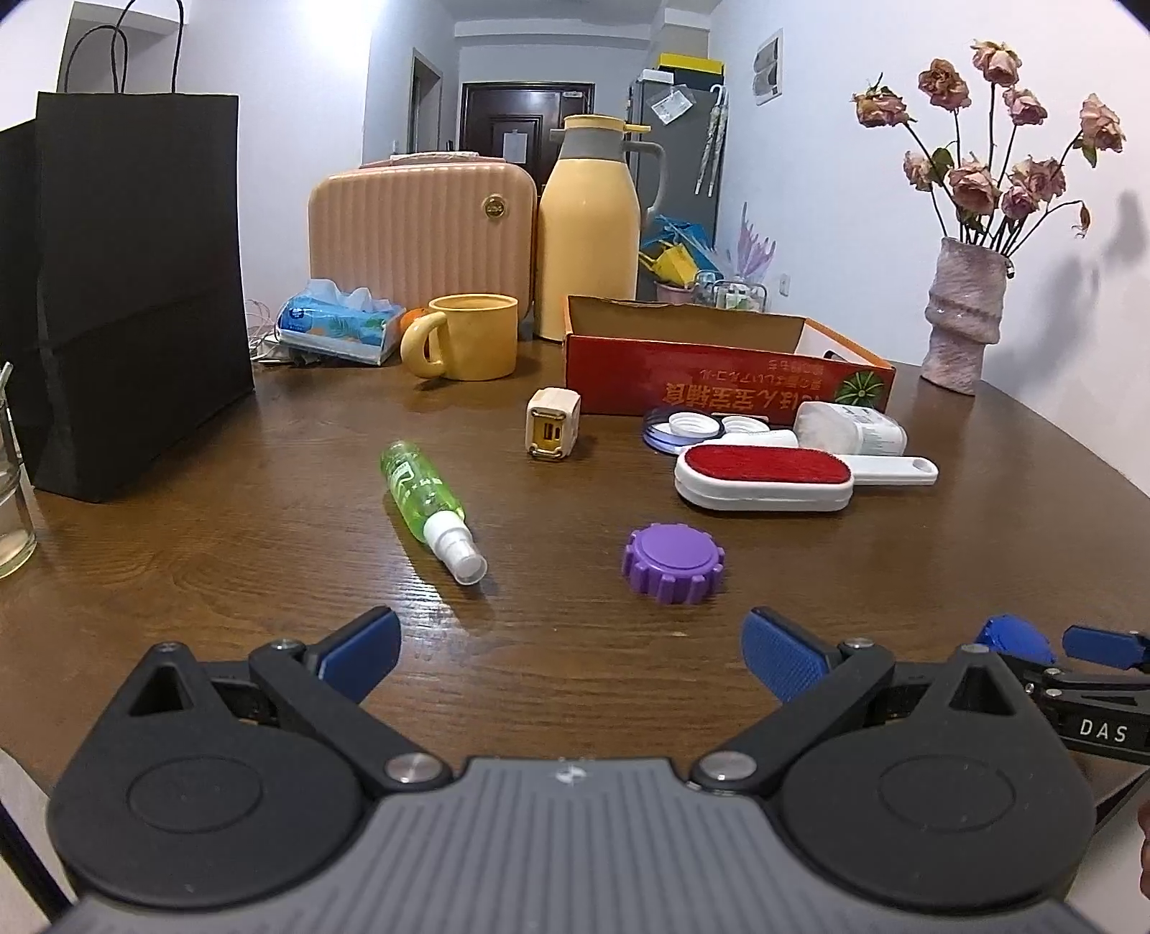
If you crop this photo from the top edge downward, is the yellow mug the last of the two to be cut away, compared with the green bottle at (429,507)?
Answer:
No.
Reading the photo row by row from the bottom, which of the yellow mug or the green bottle at (429,507) would you reach first?
Answer:
The green bottle.
Would the green bottle at (429,507) need a longer hook than the yellow mug to pull it in to the camera?
Answer:
No.
